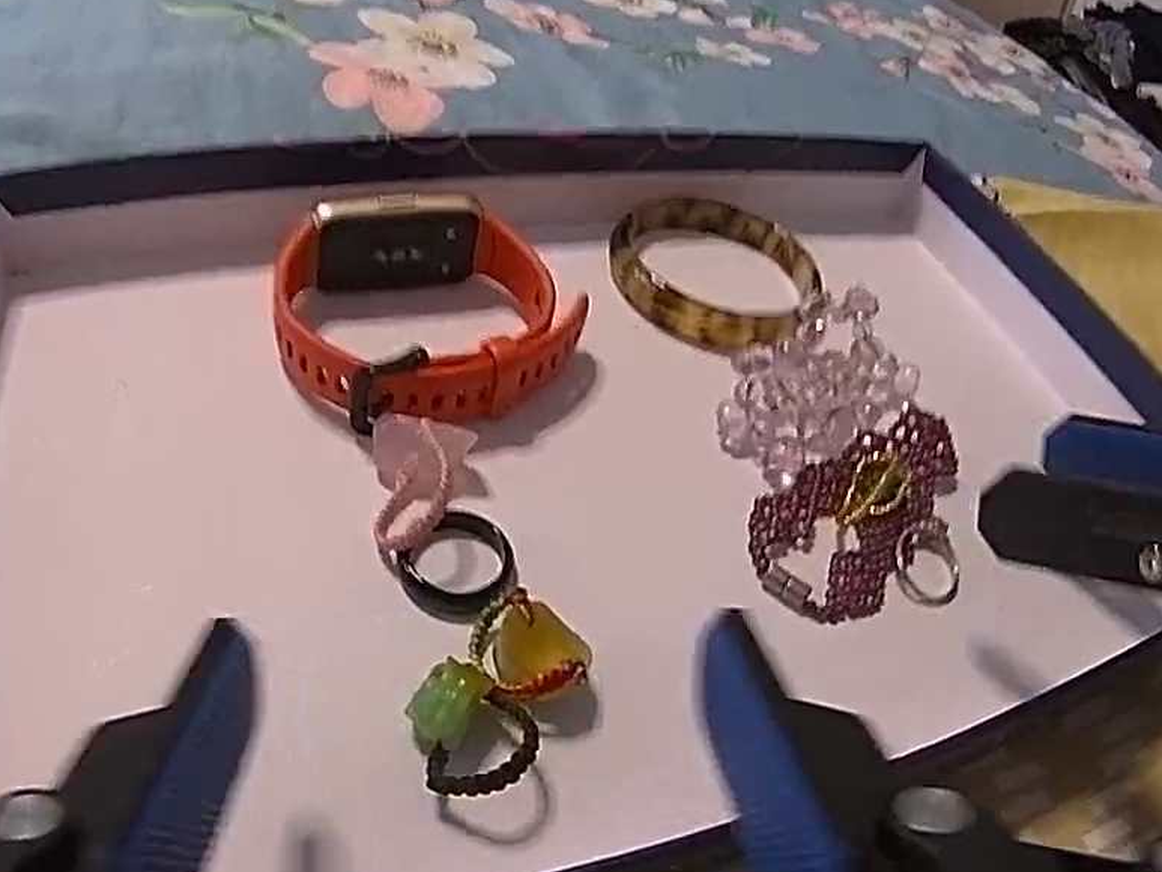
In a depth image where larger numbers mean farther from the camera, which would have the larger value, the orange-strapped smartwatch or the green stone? the orange-strapped smartwatch
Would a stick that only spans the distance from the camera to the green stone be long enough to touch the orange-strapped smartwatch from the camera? no
